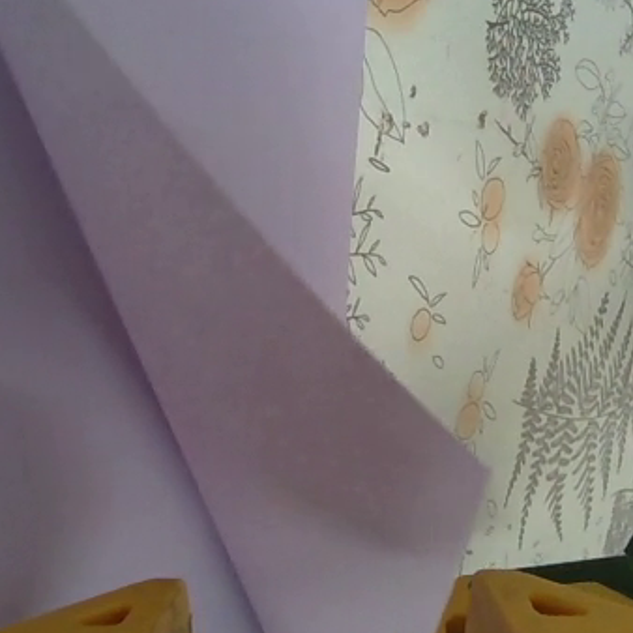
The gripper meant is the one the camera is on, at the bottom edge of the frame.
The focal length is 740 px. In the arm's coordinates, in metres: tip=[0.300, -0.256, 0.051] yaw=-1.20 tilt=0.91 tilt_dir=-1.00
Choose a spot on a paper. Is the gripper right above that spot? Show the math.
Paper: at (12, 476)
Where the gripper would land: (144, 520)
Error right in the image ≈ -0.020 m
Error up in the image ≈ 0.015 m
Image right, in the arm's axes = (cos(yaw), sin(yaw)) = (cos(-1.20), sin(-1.20)) = (0.362, -0.932)
Image up, in the arm's axes = (-sin(yaw), cos(yaw)) = (0.932, 0.362)
Move = error right * image right + error up * image up = -0.020 * (0.362, -0.932) + 0.015 * (0.932, 0.362) = (0.007, 0.024) m
Target = tip + move = (0.300, -0.256) + (0.007, 0.024) = (0.307, -0.232) m
Distance to move = sqrt(0.007^2 + 0.024^2) = 0.025 m
Lined up (within 0.02 m)? 0.025 >= 0.02, so no
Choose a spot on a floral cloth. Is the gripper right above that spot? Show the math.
Floral cloth: at (594, 58)
Where the gripper would land: (144, 520)
Error right in the image ≈ 0.180 m
Error up in the image ≈ 0.076 m
Image right, in the arm's axes = (cos(yaw), sin(yaw)) = (cos(-1.20), sin(-1.20)) = (0.362, -0.932)
Image up, in the arm's axes = (-sin(yaw), cos(yaw)) = (0.932, 0.362)
Move = error right * image right + error up * image up = 0.180 * (0.362, -0.932) + 0.076 * (0.932, 0.362) = (0.136, -0.140) m
Target = tip + move = (0.300, -0.256) + (0.136, -0.140) = (0.436, -0.396) m
Distance to move = sqrt(0.136^2 + (-0.140)^2) = 0.195 m
Lined up (within 0.02 m)? 0.195 >= 0.02, so no
